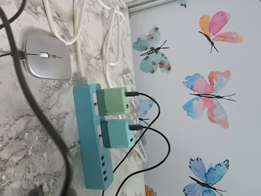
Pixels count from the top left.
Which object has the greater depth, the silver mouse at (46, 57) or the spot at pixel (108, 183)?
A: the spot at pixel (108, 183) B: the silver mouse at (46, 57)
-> A
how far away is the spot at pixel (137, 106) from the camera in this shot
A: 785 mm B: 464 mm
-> A
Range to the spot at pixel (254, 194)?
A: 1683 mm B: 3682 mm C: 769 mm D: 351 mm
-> C
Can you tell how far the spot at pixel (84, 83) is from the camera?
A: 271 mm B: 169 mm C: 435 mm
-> C
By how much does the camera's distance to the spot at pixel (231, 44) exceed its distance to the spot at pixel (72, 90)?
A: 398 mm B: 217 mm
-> A
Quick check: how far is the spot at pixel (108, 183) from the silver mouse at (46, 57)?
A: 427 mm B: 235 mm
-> B
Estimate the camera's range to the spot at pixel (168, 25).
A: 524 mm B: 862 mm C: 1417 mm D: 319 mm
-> B
